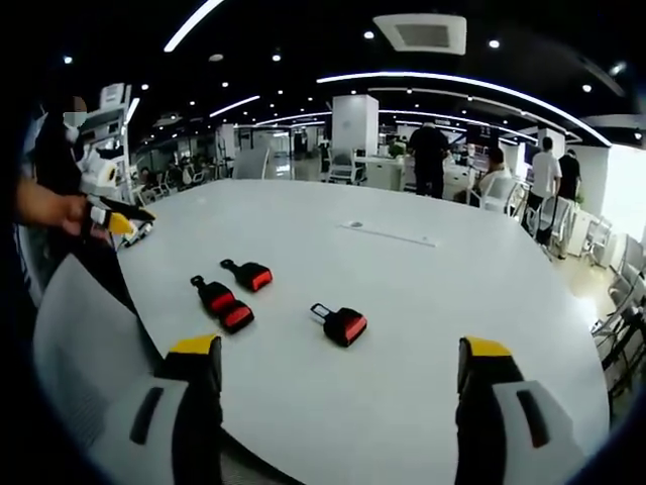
How far is the point at (x=494, y=249) from where the picture was taken? Report lengths in m. Round it. Answer in a sentence.
Looking through the camera, the point at (x=494, y=249) is about 0.53m away.
Give me the depth of the point at (x=305, y=212). Report lengths in m. Round it. Answer in a sentence.
The image puts the point at (x=305, y=212) at a depth of 0.78m.
The point at (x=177, y=255) — depth? Report lengths in m. Round it. Answer in a sentence.
Along the camera's viewing axis, the point at (x=177, y=255) is 0.49m out.
I'd like to know the distance between the point at (x=284, y=251) and the point at (x=464, y=284). Report lengths in m. Round it. Answer in a sentence.
The straight-line distance between the point at (x=284, y=251) and the point at (x=464, y=284) is 0.43m.
Estimate the real-world distance between the point at (x=494, y=249) and the point at (x=177, y=255). Report lengths in m. Round it. Answer in a sentence.
distance from the point at (x=494, y=249) to the point at (x=177, y=255) is roughly 0.96m
So how far away from us is the point at (x=464, y=284) in this picture? Report lengths in m. Round it. Tell me briefly.
Measured from the camera, the point at (x=464, y=284) is 0.39m away.
